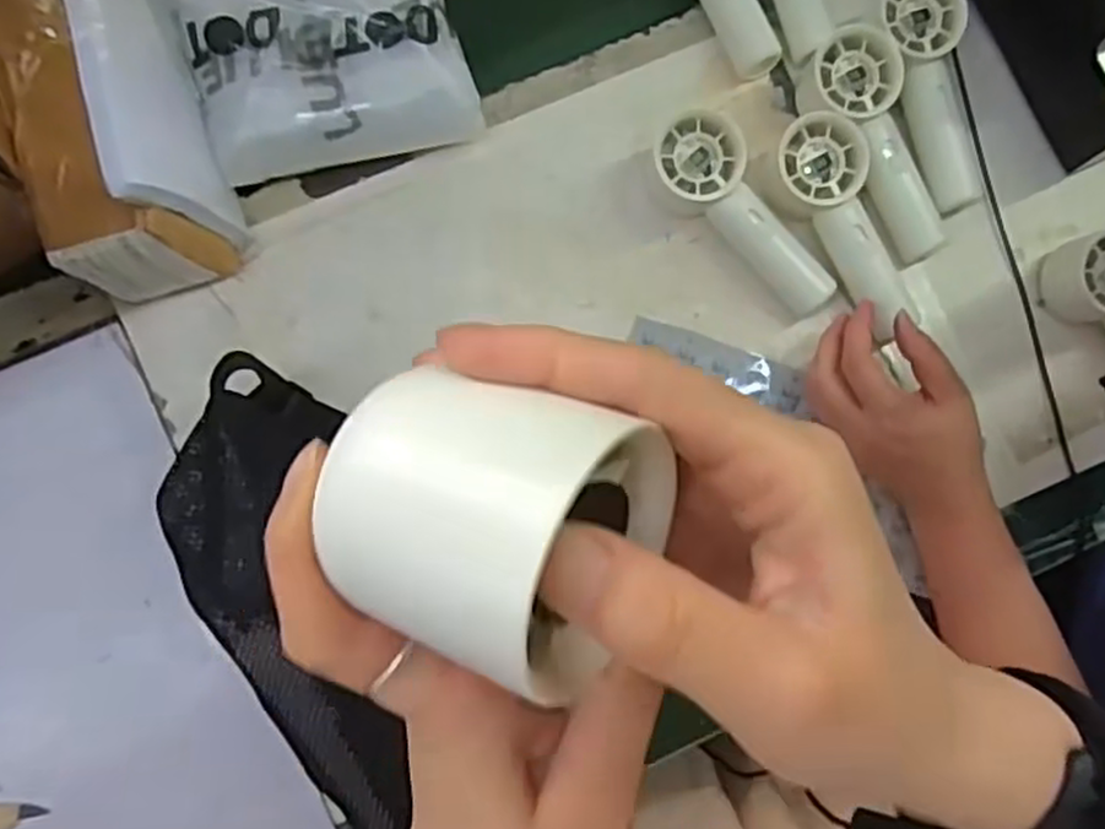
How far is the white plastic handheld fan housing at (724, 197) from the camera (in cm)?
56.2
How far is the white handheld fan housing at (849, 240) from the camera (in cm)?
56.4
